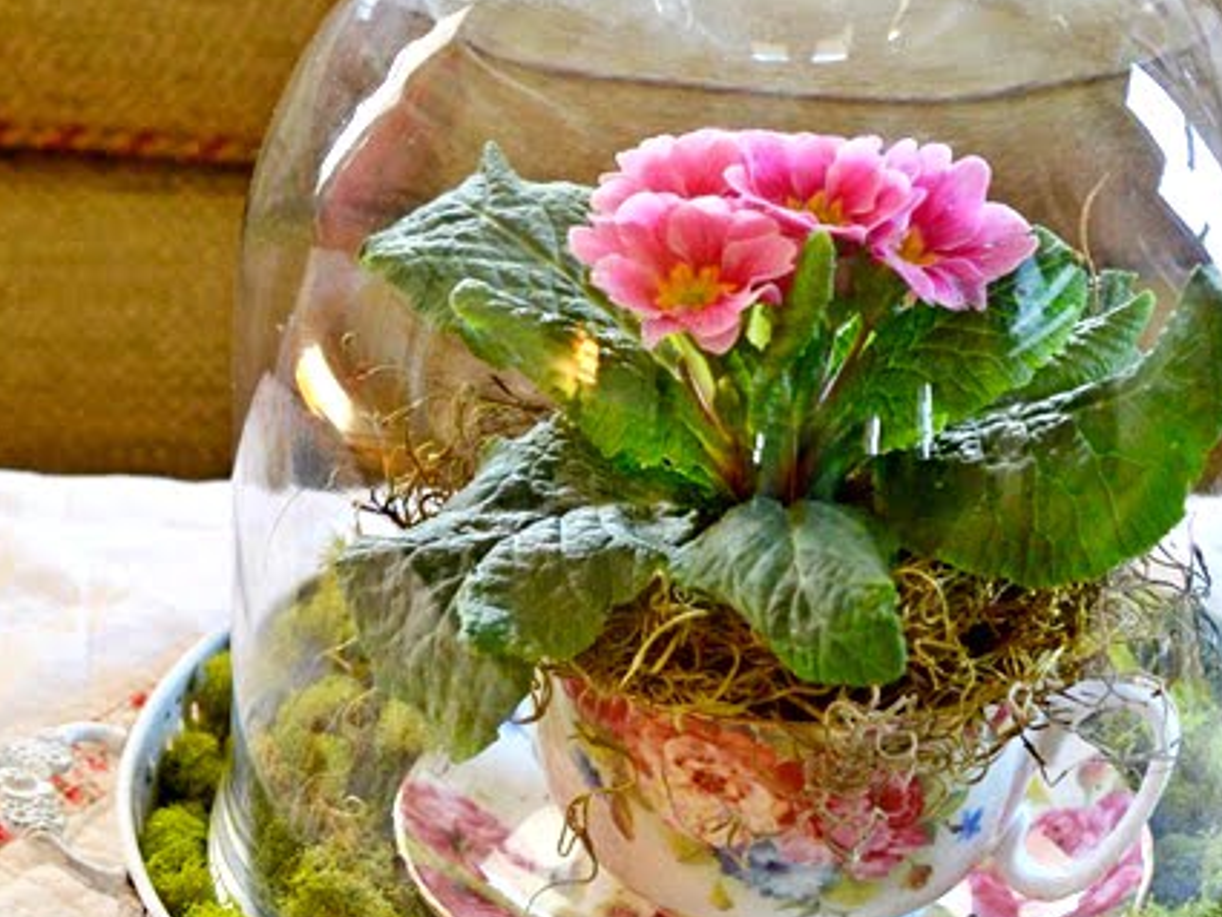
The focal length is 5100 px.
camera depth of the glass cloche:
0.949 meters.
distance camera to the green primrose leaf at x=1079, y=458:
0.956 meters.
